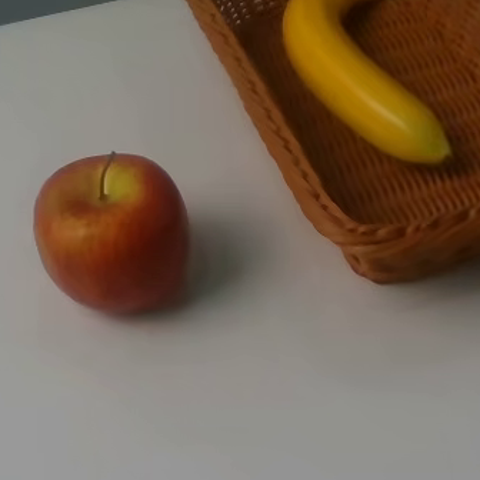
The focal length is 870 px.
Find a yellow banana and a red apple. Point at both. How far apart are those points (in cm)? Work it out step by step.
Yellow banana: pixel (360, 67), depth ≈ 52.7 cm
Red apple: pixel (110, 233), depth ≈ 42.5 cm
Gap in the image plane ≈ 17.2 cm
Depth gap = 52.7 − 42.5 = 10.2 cm
Straight-line distance = √(gap in the image plane² + depth gap²) = √(17.2² + 10.2²) = 20.0 cm
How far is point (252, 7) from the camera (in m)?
0.614
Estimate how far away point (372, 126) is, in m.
0.512
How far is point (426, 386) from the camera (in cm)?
44.5
